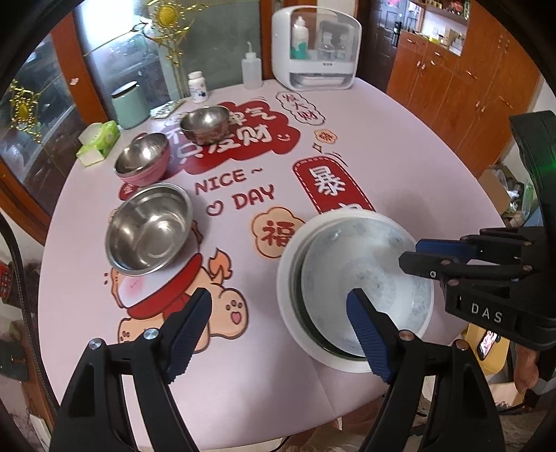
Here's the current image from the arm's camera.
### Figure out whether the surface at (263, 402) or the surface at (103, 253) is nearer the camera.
The surface at (263, 402).

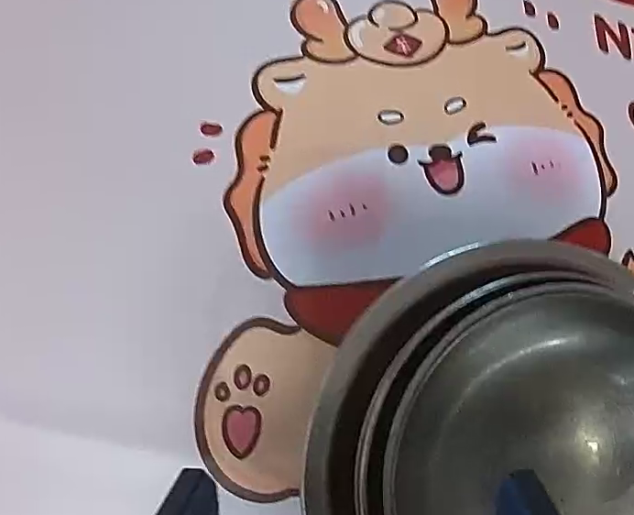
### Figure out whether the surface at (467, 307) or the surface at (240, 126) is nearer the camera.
The surface at (467, 307).

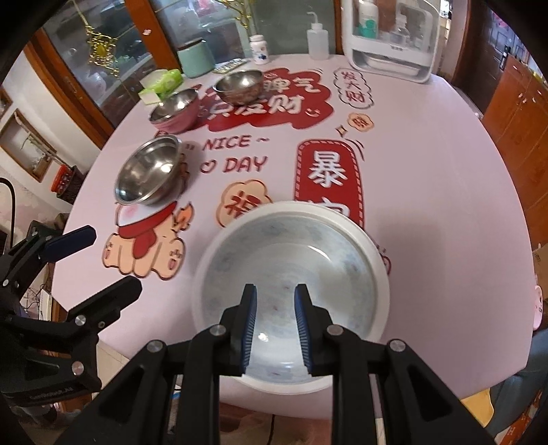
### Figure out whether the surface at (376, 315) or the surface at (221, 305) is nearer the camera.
The surface at (376, 315).

